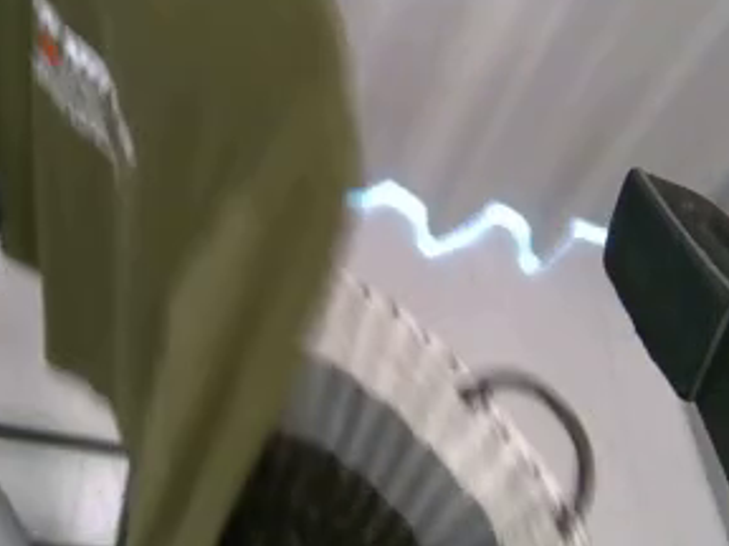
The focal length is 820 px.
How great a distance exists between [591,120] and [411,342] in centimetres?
72.7

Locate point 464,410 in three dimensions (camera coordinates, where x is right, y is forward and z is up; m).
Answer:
(0.091, 0.803, -0.129)

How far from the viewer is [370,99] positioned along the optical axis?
4.286ft

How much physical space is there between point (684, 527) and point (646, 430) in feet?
0.503

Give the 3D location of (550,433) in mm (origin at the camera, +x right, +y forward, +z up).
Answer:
(281, 1338, -246)

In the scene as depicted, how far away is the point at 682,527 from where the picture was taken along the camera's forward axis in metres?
1.320

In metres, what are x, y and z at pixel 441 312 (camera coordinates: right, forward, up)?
(0.124, 1.414, -0.063)

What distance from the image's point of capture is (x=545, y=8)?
1.195 meters

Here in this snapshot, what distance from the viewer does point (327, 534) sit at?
105.6 centimetres

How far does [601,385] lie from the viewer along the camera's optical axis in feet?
4.686

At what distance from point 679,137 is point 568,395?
18.83 inches

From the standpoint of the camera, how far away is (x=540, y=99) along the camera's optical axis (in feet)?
4.390

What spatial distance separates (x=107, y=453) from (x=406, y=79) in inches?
28.19

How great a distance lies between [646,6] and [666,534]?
2.552ft

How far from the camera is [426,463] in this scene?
903 millimetres

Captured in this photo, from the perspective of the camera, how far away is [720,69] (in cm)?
133.4

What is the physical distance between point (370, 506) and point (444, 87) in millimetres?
652

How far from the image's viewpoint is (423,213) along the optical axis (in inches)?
59.08
